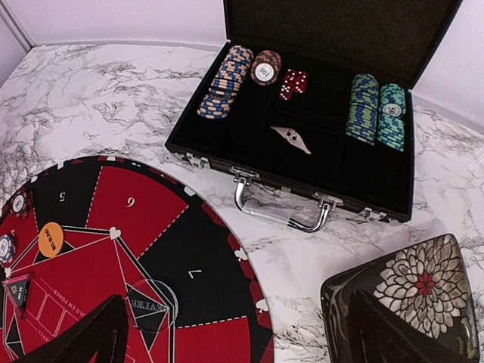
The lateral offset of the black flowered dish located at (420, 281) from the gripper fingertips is 214mm right.
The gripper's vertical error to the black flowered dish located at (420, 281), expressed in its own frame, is 121mm down.
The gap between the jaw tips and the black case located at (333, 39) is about 357mm.
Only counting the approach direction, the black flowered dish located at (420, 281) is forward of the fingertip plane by 96mm.
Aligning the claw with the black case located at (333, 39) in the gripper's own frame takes 138mm right and 127mm up.
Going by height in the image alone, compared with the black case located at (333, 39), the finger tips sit lower.
